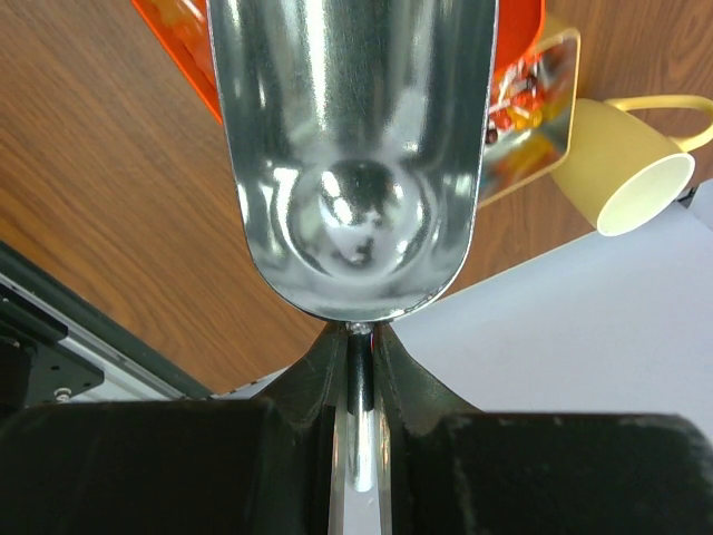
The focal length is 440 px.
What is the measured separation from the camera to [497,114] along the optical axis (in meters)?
0.316

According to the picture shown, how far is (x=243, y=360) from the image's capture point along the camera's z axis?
1.633 ft

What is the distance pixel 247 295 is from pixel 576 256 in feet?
1.539

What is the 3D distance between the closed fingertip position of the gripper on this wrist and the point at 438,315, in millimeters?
473

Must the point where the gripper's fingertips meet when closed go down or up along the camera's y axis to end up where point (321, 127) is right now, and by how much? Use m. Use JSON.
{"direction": "up", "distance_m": 0.049}

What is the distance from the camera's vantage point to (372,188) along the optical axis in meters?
0.100

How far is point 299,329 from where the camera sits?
0.490 m

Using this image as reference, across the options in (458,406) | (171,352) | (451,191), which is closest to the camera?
(458,406)

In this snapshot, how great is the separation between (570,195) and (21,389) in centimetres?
46.9

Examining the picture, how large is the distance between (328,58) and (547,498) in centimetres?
8.4

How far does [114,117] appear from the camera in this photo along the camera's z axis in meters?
0.254

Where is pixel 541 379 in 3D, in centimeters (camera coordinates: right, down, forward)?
(21.8, 13.0, 53.9)

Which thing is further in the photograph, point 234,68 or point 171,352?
point 171,352

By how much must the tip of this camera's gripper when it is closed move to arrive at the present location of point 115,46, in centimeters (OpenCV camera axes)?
(-13.0, -13.8, 7.8)

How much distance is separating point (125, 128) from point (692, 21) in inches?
17.38

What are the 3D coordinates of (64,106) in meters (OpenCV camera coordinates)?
(-0.167, -0.093, 0.240)

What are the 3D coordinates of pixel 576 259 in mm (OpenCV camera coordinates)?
(303, -22, 626)

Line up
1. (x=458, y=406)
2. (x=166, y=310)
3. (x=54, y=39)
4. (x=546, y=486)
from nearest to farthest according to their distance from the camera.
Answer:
(x=546, y=486), (x=458, y=406), (x=54, y=39), (x=166, y=310)

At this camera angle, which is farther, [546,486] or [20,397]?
[20,397]

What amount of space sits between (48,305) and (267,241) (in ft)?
1.094

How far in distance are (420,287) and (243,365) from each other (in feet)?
1.413

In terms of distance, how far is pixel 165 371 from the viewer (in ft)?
1.528

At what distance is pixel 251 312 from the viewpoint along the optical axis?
1.433ft

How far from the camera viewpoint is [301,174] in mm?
99

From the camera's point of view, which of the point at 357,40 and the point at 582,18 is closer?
the point at 357,40

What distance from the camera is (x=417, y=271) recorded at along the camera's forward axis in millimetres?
112

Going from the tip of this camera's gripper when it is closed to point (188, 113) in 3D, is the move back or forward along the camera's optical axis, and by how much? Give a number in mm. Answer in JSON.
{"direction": "forward", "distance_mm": 118}
